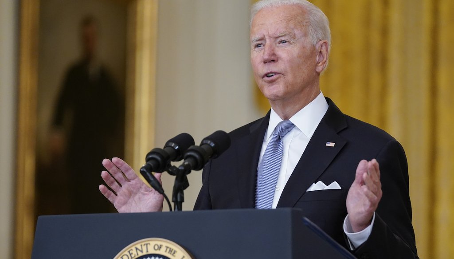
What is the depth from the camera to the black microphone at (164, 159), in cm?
418.4
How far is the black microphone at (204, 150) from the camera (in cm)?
407.8
